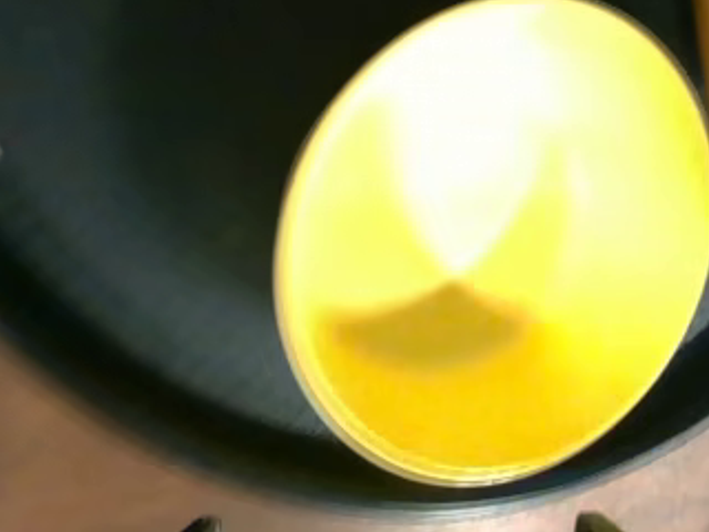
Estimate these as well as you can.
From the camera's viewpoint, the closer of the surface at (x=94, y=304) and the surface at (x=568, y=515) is the surface at (x=94, y=304).
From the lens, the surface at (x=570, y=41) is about 179 millimeters away.
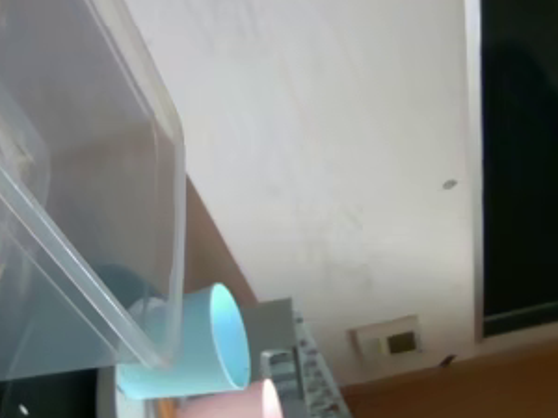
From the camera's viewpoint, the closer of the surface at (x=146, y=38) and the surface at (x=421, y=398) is the surface at (x=146, y=38).
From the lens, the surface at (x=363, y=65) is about 697 millimeters away.
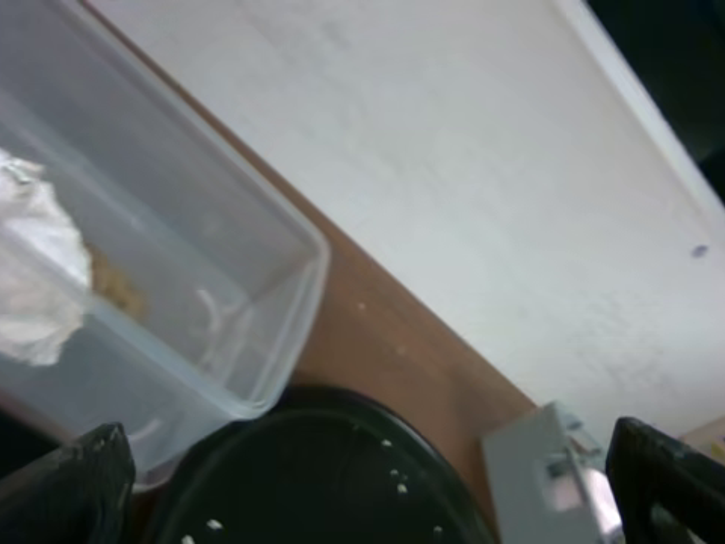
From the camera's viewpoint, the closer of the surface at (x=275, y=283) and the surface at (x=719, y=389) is the surface at (x=275, y=283).
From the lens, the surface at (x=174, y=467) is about 273 millimeters away.
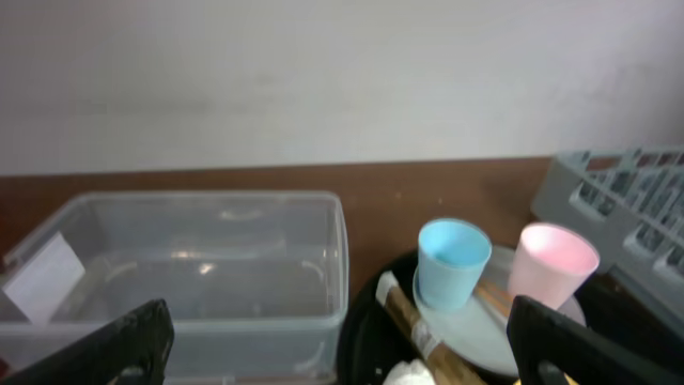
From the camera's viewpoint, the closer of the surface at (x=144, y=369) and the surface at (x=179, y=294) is the surface at (x=144, y=369).
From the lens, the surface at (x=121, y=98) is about 587 millimeters away.
